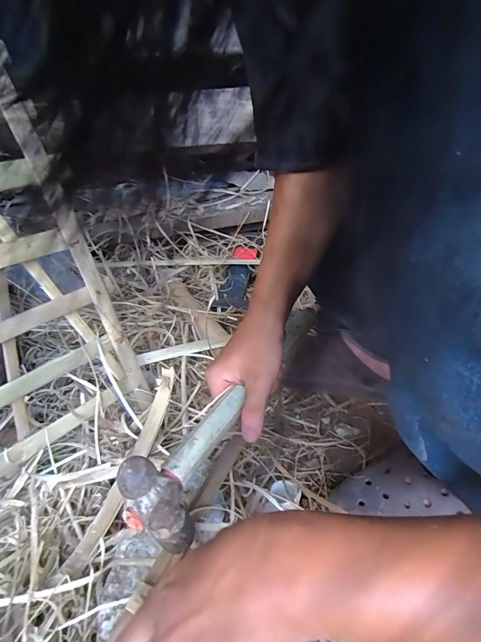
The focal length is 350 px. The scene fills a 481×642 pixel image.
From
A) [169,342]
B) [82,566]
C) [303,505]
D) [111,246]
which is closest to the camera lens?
[82,566]

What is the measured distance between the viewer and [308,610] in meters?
0.17

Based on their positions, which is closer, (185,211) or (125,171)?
(185,211)

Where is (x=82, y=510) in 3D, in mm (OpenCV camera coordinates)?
(-166, 198, 372)

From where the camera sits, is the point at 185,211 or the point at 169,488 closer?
the point at 169,488

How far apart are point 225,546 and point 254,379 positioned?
137mm

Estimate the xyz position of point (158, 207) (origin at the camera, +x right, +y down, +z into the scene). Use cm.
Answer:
(-20.0, -27.7, 86.4)

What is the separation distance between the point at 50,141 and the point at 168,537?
1.325ft

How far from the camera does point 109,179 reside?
0.92m

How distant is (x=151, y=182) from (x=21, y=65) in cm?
71.3

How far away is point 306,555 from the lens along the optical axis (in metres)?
0.18

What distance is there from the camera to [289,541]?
18.9cm

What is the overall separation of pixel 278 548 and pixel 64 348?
0.48 metres

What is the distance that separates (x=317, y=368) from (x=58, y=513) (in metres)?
0.39

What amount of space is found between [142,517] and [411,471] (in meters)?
0.28

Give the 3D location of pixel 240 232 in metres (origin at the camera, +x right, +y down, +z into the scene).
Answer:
(0.001, -0.220, 0.881)

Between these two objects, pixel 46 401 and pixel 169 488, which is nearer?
pixel 169 488

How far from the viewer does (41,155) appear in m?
0.36

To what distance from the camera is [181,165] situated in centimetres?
105.0

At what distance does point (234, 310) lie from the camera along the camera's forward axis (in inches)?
26.56

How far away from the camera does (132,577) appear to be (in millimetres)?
285

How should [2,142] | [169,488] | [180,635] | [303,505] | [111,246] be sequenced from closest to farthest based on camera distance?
[180,635] → [169,488] → [2,142] → [303,505] → [111,246]

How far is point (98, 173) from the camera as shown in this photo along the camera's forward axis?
885 millimetres
